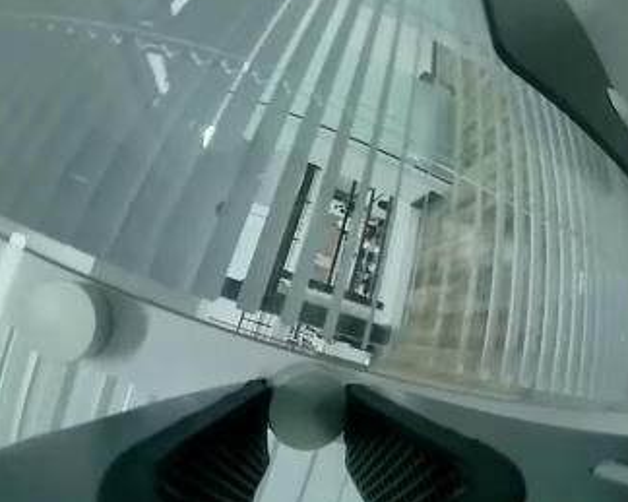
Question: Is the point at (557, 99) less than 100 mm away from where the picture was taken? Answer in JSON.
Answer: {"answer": false}

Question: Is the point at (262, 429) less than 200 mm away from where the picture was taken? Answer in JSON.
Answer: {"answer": true}

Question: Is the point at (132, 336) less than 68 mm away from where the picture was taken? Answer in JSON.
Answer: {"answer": false}

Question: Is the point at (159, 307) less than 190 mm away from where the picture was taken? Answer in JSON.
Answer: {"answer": true}

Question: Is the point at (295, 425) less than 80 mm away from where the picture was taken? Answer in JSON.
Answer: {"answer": false}

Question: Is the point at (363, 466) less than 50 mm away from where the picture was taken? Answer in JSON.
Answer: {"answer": false}

